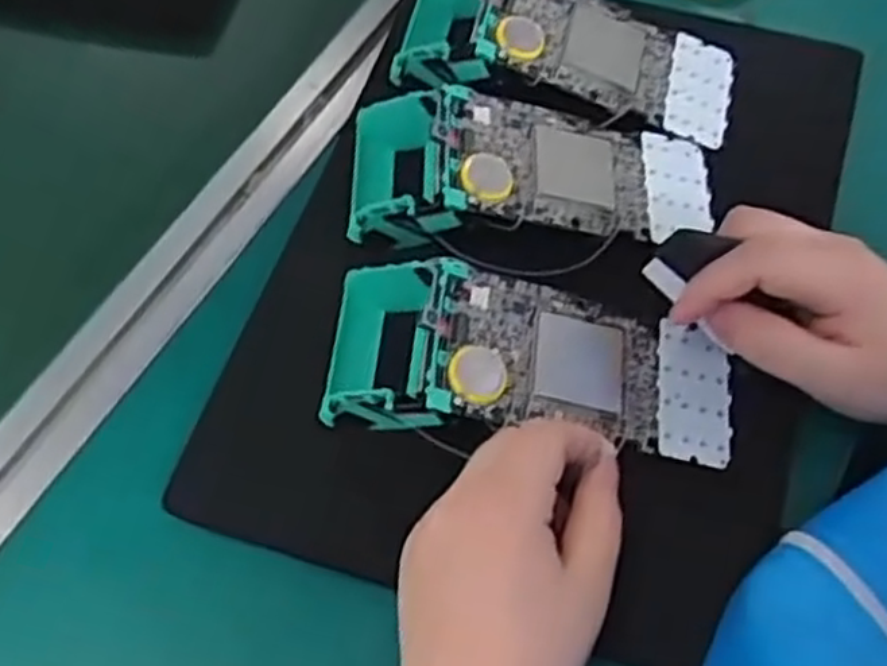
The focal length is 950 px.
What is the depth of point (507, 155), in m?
0.43
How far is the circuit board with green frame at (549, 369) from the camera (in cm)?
41.1
